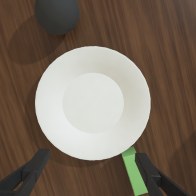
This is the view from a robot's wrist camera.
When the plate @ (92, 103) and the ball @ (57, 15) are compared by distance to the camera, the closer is the ball.
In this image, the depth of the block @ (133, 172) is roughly 27 cm.
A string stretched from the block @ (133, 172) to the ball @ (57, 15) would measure 23 cm.
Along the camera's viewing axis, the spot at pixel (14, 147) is 29 cm out.
